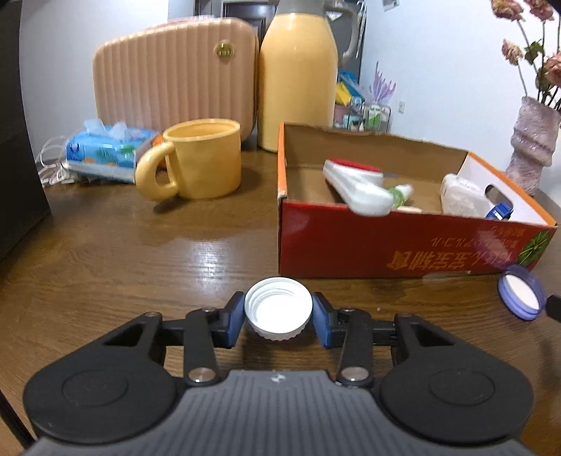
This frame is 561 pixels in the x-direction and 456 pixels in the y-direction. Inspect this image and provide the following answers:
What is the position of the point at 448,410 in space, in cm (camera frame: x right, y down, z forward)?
(3.8, 4.0, 4.0)

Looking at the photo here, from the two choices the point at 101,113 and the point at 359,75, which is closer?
the point at 101,113

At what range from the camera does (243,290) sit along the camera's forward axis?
0.641 feet

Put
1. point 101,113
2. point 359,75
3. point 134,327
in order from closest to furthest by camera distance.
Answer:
point 134,327 → point 101,113 → point 359,75

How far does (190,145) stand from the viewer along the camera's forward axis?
0.848ft

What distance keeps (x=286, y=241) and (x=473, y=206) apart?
0.255 meters

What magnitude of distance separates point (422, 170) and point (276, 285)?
0.356 metres

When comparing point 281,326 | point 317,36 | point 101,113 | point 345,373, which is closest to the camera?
point 345,373

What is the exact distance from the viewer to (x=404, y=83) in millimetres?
1485

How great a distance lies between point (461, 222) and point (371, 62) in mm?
2655

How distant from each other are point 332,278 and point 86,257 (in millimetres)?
236

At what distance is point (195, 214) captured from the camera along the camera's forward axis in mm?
276

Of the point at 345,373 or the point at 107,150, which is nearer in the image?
the point at 345,373

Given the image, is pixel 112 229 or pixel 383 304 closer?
pixel 383 304

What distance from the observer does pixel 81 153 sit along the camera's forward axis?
0.293 metres

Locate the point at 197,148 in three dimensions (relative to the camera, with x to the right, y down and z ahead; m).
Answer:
(-0.088, -0.092, 0.262)

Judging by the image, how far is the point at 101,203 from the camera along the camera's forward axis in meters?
0.292

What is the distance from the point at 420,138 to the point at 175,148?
5.108 feet

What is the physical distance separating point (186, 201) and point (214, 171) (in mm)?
51

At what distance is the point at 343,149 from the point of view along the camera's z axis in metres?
0.364

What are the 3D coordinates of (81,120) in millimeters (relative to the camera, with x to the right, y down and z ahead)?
(-2314, -1323, 2204)

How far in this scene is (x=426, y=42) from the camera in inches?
43.15

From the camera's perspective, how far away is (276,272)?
21.3 cm
